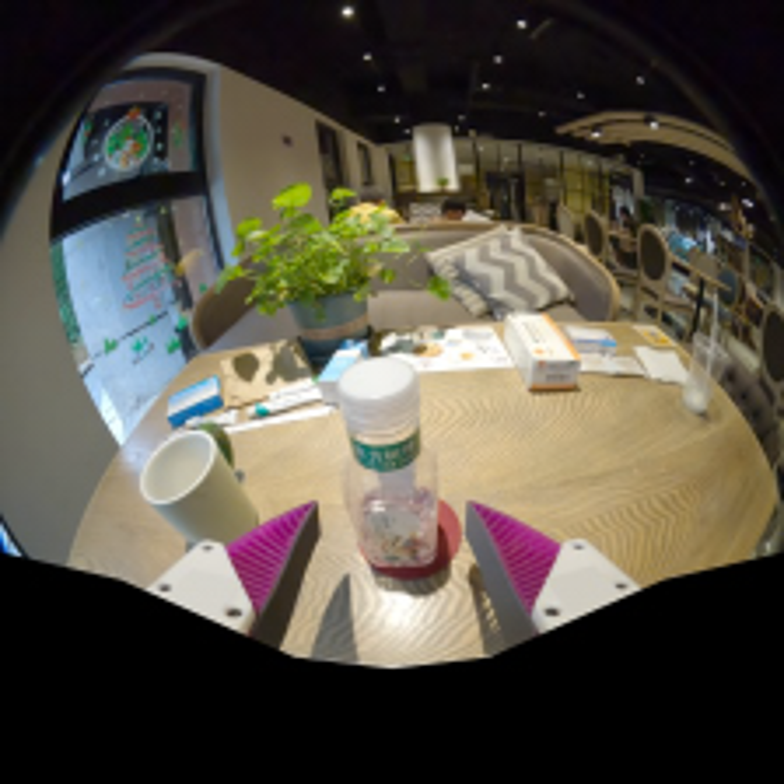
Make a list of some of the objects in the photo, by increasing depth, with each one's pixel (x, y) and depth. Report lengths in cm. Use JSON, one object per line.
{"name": "clear plastic bottle", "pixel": [390, 491], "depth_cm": 15.9}
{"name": "white cup", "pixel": [187, 477], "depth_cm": 23.5}
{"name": "red round coaster", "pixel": [449, 537], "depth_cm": 23.5}
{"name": "white orange tissue box", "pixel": [544, 358], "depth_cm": 35.9}
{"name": "green potted plant", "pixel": [302, 264], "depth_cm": 40.0}
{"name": "blue small box", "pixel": [201, 397], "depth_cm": 41.6}
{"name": "blue small box", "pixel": [341, 362], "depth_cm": 41.8}
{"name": "grey zigzag pillow", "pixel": [505, 271], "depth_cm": 110.2}
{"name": "wooden chair", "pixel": [215, 313], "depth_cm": 116.4}
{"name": "grey sofa", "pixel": [225, 320], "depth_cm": 122.2}
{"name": "wooden chair", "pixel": [596, 236], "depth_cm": 206.8}
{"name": "wooden chair", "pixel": [565, 222], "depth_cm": 284.1}

